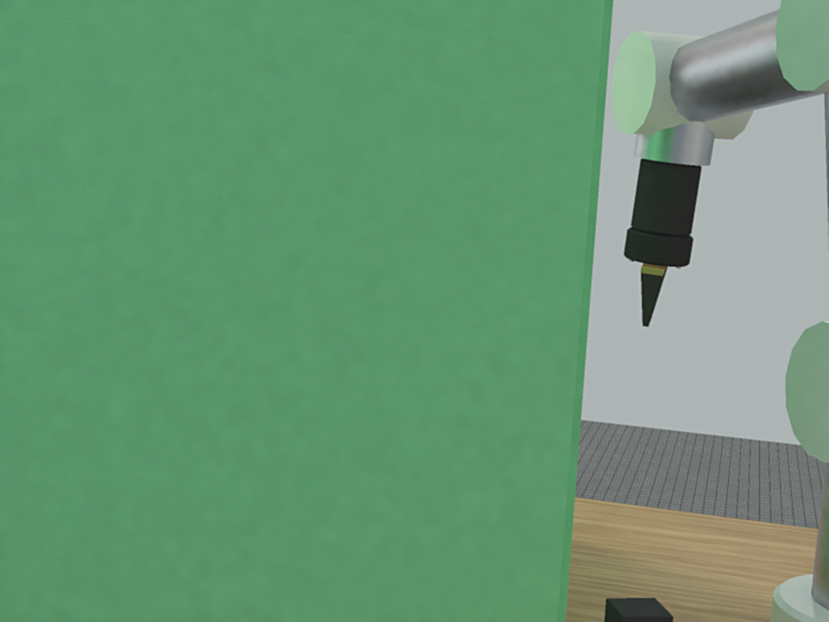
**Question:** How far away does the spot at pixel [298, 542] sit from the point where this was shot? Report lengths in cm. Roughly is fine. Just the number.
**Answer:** 80

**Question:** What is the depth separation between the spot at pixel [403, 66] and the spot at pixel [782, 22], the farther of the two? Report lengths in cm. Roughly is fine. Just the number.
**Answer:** 15

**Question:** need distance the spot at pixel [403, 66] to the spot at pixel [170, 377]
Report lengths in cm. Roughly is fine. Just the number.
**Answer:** 24

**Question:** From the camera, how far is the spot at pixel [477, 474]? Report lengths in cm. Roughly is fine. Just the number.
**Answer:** 78

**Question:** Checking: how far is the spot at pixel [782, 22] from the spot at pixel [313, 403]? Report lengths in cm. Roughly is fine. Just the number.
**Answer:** 44

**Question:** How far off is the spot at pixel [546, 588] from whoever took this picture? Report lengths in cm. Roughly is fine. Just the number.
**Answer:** 79

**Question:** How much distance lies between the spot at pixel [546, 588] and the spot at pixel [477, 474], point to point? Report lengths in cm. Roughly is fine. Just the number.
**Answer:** 9

